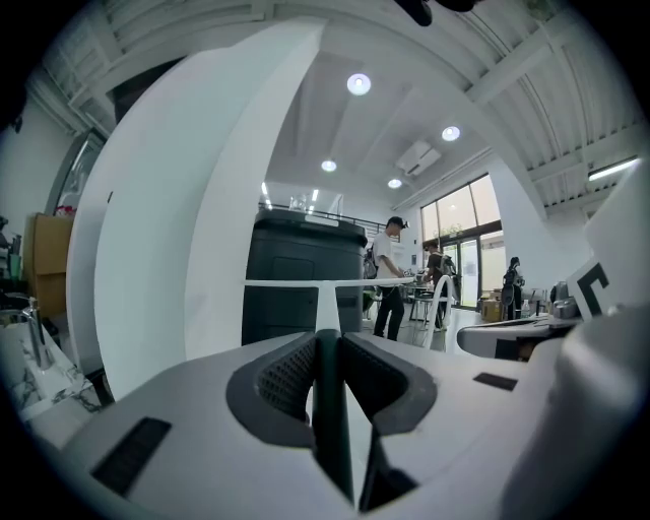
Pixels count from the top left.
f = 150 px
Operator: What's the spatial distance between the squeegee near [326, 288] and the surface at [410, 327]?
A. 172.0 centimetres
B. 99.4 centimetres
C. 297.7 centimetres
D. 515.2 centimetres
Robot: C.
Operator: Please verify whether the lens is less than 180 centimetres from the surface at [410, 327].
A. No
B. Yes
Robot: A.
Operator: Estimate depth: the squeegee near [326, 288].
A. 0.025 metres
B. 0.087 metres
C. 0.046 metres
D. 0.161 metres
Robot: D.
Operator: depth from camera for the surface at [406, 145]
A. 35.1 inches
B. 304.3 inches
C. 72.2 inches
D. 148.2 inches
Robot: D.
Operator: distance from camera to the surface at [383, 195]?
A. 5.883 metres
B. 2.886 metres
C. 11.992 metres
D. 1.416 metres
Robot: A.
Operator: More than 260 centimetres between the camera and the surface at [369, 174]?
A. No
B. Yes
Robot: B.
